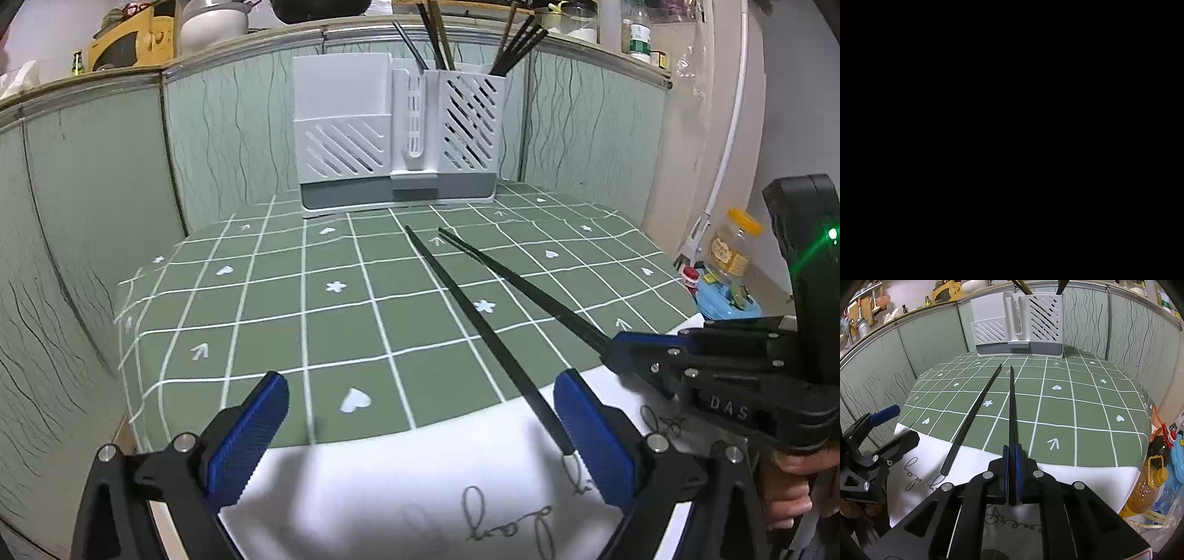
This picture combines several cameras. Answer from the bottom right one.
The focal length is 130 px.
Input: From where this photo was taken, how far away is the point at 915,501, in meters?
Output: 0.093 m
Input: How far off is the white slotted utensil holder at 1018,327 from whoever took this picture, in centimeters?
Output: 26.9 cm
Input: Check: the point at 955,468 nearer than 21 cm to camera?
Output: yes
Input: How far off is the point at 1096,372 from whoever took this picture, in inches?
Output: 9.0 in
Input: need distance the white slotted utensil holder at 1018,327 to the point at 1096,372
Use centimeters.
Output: 21.0 cm
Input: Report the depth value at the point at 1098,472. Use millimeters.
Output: 100 mm
